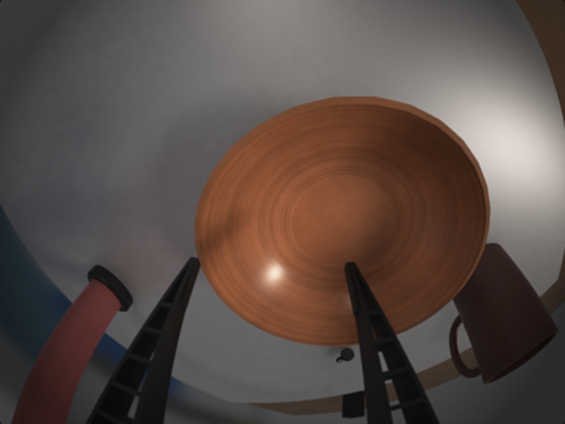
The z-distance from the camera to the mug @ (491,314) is 0.10m.
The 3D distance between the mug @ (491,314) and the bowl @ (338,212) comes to 0.15m.
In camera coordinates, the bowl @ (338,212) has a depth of 0.15m.
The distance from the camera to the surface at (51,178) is 0.18m.
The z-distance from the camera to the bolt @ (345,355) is 0.23m.
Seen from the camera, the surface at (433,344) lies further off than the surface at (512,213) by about 0.11m.
